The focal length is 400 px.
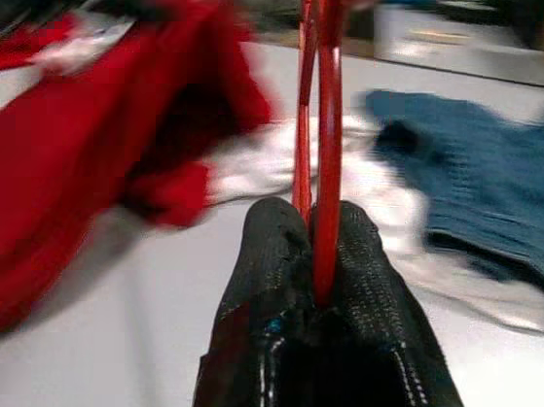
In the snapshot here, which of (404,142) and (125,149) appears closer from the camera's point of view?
(125,149)

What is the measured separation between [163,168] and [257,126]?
9.2cm

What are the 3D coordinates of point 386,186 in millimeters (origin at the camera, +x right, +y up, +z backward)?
(88, 13, -305)

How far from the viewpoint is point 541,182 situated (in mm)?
307

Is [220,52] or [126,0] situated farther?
[220,52]

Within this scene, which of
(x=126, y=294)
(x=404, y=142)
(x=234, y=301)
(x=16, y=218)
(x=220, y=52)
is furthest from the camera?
(x=404, y=142)

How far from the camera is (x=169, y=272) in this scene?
251 mm

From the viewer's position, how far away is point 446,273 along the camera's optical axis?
0.26m

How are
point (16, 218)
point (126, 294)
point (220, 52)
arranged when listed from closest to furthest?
point (16, 218), point (126, 294), point (220, 52)

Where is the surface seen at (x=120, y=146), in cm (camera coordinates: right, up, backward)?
(-9.3, 3.5, -24.5)

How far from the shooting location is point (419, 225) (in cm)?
27.0

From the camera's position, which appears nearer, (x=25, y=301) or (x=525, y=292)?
(x=25, y=301)

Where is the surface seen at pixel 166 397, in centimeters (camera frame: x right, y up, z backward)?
(-4.9, -9.1, -19.1)

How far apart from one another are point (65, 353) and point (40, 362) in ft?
0.04

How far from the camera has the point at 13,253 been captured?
0.657 ft

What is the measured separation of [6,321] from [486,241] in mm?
271

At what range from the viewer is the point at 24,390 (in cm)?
18.7

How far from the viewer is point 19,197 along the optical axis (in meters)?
0.20

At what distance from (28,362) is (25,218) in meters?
0.07

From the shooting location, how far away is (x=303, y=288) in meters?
0.06

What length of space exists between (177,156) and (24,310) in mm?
154

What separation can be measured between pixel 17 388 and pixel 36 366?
0.035 ft

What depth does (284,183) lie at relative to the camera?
318 millimetres
